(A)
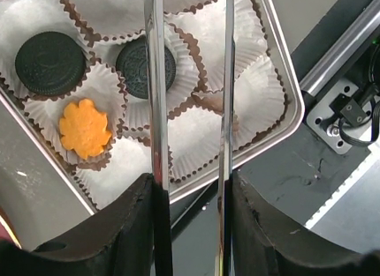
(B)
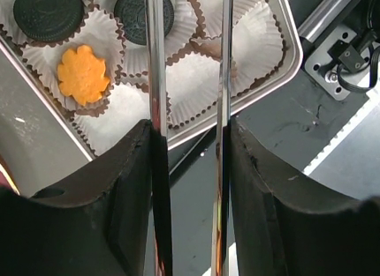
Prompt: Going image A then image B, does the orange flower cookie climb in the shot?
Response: Yes

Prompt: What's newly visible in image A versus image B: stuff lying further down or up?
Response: Up

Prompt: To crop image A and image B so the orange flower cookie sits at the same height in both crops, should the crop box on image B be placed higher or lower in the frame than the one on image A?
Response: Higher

